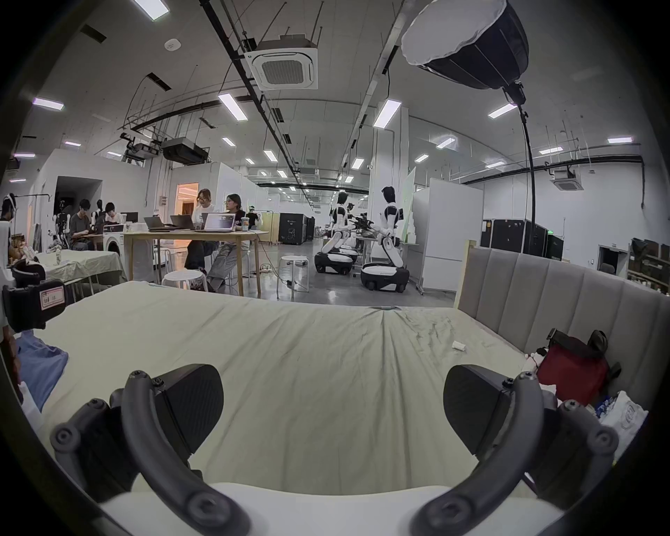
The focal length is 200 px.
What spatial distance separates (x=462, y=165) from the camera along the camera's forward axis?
6675mm

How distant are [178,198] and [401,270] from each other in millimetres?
7766

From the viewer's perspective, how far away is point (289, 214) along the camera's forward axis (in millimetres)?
7629

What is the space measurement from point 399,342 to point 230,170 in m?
7.95

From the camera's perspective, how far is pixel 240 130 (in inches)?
235.11

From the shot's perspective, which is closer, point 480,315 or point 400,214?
point 480,315

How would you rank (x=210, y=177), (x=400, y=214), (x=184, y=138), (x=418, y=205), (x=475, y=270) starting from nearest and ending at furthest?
(x=475, y=270) < (x=400, y=214) < (x=418, y=205) < (x=184, y=138) < (x=210, y=177)

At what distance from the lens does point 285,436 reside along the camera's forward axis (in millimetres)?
254

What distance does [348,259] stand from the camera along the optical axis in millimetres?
3583

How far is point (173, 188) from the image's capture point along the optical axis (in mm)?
5350

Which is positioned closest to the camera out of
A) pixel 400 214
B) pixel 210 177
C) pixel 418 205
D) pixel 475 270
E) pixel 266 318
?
pixel 266 318

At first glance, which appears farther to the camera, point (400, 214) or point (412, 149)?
point (412, 149)

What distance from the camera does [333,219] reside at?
3528 mm

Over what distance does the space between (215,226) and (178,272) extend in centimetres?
62.2

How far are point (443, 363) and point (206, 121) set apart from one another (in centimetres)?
902.4

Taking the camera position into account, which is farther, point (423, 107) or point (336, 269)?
point (423, 107)

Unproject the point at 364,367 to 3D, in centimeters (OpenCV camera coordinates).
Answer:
(7.7, 25.9, 47.5)

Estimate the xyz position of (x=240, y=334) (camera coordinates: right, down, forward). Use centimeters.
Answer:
(-30.0, 21.0, 56.2)

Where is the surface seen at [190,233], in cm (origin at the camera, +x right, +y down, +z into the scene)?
(-129.8, -31.0, 145.2)

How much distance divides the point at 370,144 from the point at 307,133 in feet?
8.36

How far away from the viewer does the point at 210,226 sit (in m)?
1.66

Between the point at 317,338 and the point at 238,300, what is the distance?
0.45 m

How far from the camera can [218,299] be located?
0.80m
